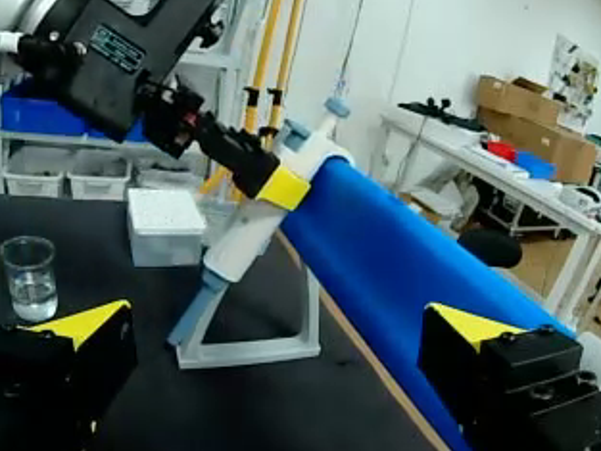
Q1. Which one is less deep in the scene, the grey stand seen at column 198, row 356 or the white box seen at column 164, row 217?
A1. That's the grey stand.

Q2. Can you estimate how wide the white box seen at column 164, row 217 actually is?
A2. I'd estimate 10.9 cm.

